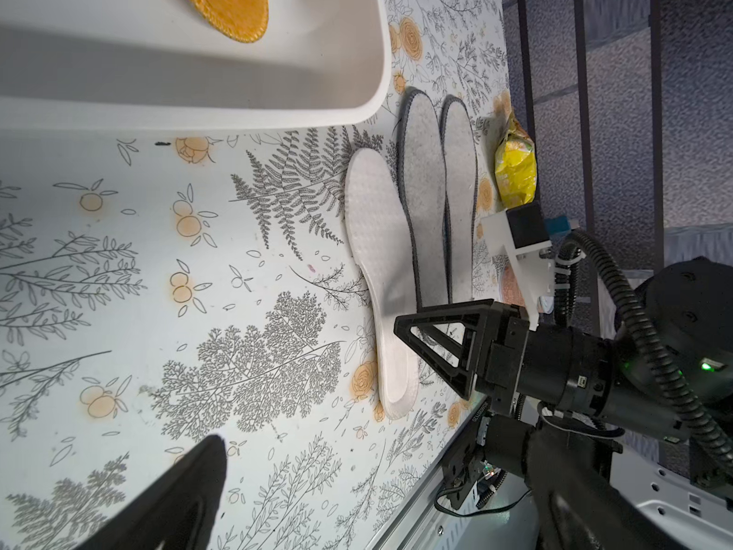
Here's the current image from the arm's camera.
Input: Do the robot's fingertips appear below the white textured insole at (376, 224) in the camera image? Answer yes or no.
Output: yes
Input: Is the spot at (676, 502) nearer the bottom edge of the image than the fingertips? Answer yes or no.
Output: yes
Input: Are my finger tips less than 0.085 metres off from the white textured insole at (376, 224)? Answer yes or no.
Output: no
